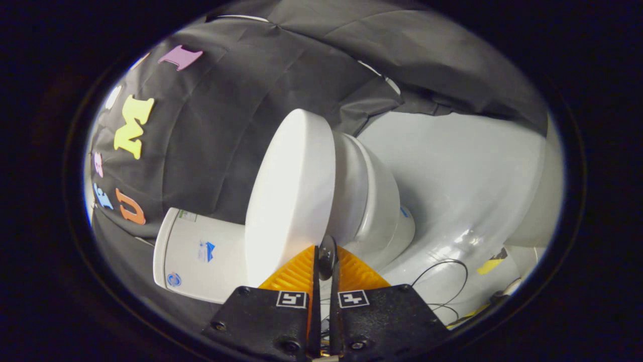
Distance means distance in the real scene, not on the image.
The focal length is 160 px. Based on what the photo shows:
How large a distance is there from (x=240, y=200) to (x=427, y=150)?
1.084 metres

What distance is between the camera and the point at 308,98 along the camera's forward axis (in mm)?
726

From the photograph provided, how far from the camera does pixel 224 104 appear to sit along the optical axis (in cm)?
57.6

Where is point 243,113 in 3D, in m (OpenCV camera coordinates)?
(-0.414, -0.399, 0.661)

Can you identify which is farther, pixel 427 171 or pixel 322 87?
pixel 322 87

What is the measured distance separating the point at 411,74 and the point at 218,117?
872 millimetres

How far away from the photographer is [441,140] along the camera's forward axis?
18.32 inches

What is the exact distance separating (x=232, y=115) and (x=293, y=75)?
0.375 metres

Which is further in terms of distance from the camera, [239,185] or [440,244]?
[239,185]

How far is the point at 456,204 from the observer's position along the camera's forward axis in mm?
352

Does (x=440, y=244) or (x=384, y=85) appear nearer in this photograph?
(x=440, y=244)

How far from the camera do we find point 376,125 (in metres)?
0.784

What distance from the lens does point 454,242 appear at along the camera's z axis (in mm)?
305

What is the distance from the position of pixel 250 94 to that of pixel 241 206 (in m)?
0.807

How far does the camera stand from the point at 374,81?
2.203ft

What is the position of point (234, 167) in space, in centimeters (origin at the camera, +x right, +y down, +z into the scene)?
(-51.9, -10.3, 81.4)

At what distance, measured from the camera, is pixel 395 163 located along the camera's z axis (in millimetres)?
597

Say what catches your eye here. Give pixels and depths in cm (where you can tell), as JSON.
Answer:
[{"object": "tank", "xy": [201, 254], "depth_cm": 31.7}, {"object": "toilet lid", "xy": [291, 191]}]
